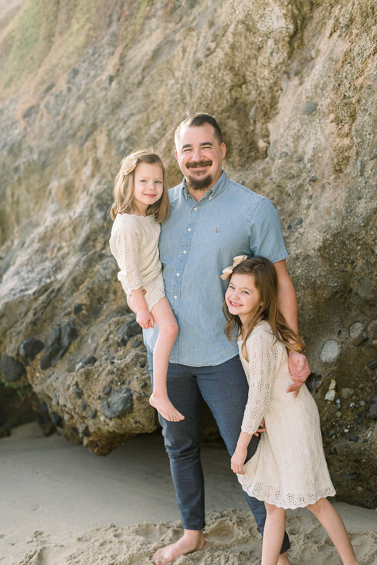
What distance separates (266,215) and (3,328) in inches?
123

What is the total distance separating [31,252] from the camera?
501 centimetres

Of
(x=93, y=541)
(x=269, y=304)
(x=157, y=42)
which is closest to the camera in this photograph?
(x=269, y=304)

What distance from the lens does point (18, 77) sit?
649 centimetres

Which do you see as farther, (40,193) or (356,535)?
(40,193)

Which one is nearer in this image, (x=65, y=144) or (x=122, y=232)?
(x=122, y=232)

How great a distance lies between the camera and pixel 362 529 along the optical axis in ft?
9.24

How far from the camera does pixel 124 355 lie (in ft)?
12.3

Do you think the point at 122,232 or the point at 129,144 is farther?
the point at 129,144

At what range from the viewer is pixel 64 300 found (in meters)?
4.41

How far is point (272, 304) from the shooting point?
95.8 inches

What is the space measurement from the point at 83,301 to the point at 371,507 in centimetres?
282

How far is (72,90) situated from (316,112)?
3284 millimetres

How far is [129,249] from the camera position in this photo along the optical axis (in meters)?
2.61

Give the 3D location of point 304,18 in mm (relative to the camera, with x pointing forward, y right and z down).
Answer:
(3598, 901, -2044)

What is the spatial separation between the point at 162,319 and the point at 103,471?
2.16m

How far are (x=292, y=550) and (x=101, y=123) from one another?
168 inches

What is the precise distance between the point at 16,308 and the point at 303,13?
3.62m

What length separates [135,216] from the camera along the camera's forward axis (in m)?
2.70

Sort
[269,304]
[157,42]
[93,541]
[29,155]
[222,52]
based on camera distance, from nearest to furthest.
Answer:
[269,304] < [93,541] < [222,52] < [157,42] < [29,155]

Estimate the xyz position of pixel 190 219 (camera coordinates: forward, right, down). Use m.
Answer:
(2.67, 0.01, -0.36)

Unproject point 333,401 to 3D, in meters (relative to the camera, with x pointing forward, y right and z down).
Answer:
(3.21, 1.00, 0.82)

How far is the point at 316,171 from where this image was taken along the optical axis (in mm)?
3428
